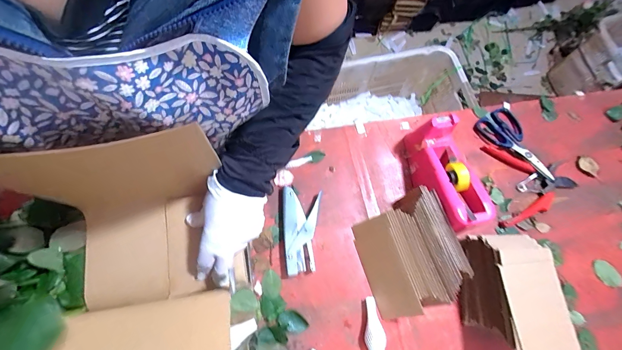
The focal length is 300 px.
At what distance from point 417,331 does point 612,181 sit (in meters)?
0.520

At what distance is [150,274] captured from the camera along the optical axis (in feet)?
1.385

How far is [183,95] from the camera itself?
25.4 centimetres

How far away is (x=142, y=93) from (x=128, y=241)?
0.943 feet

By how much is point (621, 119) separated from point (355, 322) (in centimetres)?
74.7

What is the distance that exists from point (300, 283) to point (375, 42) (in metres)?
1.465

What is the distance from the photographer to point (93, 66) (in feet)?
0.660

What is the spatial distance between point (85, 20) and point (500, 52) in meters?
1.940

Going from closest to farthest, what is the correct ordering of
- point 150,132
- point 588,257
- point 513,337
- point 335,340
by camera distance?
point 150,132 → point 513,337 → point 335,340 → point 588,257

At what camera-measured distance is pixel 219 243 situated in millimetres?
385

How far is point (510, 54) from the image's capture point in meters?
1.651

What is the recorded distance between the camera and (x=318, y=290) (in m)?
0.515

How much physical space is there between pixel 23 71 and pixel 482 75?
200.7 centimetres

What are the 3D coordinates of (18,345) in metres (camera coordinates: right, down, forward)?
(-0.192, 0.112, 0.197)

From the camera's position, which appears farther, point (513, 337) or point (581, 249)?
point (581, 249)

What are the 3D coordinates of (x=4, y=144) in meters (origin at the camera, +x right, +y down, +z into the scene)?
(-0.251, -0.025, 0.246)

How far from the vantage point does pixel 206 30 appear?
0.220 meters

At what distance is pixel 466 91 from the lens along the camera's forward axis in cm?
115.5

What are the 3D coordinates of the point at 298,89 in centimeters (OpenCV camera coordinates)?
(-1.6, -10.6, 37.1)

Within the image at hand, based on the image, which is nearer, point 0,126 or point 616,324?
point 0,126

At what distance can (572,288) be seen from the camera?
520 mm

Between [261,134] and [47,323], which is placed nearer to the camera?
[47,323]

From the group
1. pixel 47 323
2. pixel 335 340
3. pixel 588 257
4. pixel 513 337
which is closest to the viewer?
pixel 47 323
